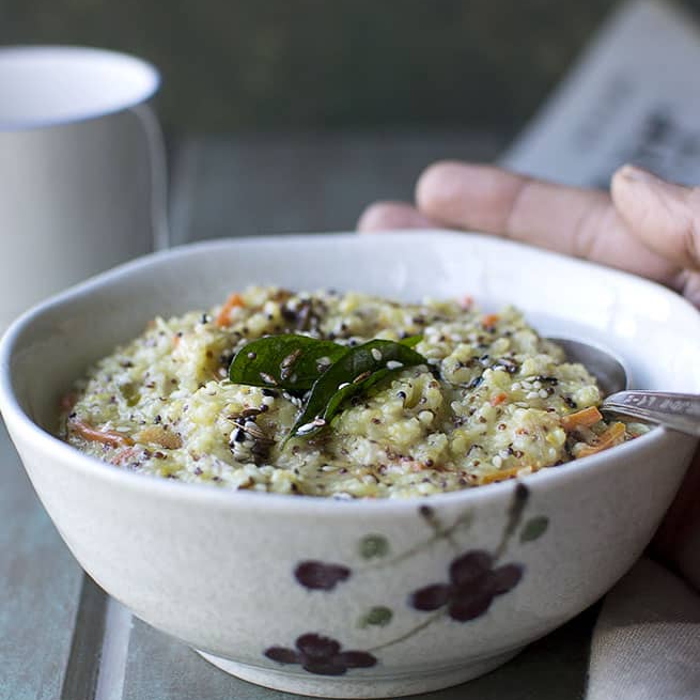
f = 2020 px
**What's the minimum gripper opening that fits around the curry leaf garnish at pixel 320,371 (millimeters)? A rough figure will do. Format: JSON**
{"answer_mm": 19}

**please estimate depth for the bowl foot base at pixel 358,681
Give it in millimeters. A rough figure will do. Format: JSON**
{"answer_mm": 405}

**I need to know which is larger in reality, the curry leaf garnish at pixel 320,371 or the bowl foot base at pixel 358,681. Format: JSON**
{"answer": "bowl foot base"}

